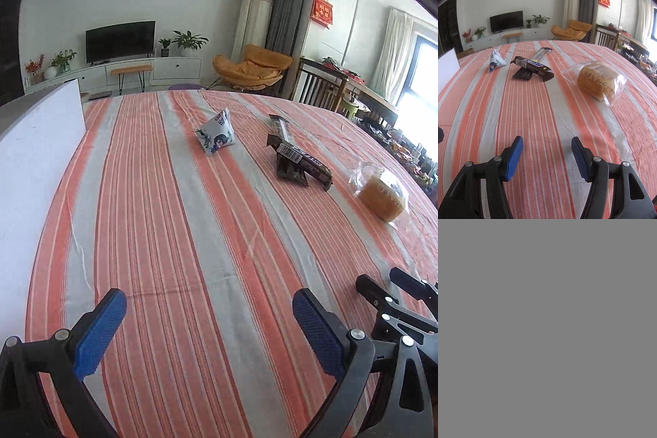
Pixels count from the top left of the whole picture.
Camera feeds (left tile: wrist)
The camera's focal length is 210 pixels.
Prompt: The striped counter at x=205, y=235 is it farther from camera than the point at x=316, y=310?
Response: Yes.

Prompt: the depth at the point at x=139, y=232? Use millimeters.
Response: 167 mm.

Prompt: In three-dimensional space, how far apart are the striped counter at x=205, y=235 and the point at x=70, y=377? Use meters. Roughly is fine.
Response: 0.15 m.

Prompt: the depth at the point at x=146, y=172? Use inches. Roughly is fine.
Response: 9 in.

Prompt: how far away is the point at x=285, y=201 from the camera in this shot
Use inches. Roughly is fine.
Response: 9 in.

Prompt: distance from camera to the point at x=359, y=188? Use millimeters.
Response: 265 mm.

